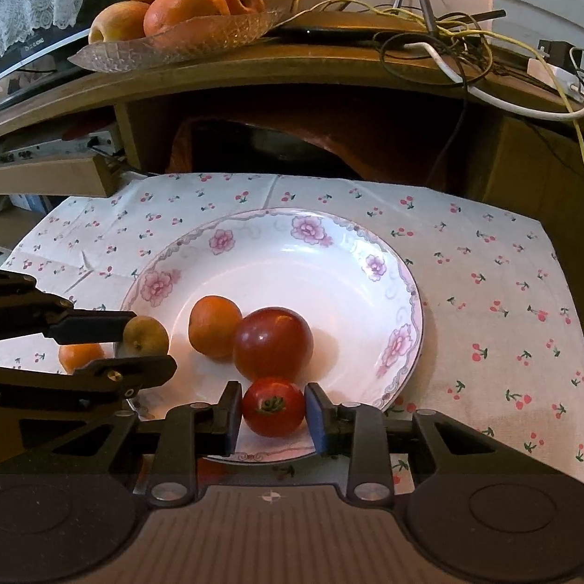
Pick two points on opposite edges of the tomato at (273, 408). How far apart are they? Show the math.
Real size: about 2.5 cm
Edge pixels: (273, 377), (273, 437)
Apparent size = 437 - 377 = 60 px
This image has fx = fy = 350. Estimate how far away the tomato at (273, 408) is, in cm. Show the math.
Depth = focal length * real size / apparent size = 350 * 2.5 / 60 = 14.6 cm
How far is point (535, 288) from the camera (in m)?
0.217
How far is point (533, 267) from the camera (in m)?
0.231
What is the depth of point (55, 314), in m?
0.146
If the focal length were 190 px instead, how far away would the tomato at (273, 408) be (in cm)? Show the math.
Depth = focal length * real size / apparent size = 190 * 2.5 / 60 = 7.9 cm
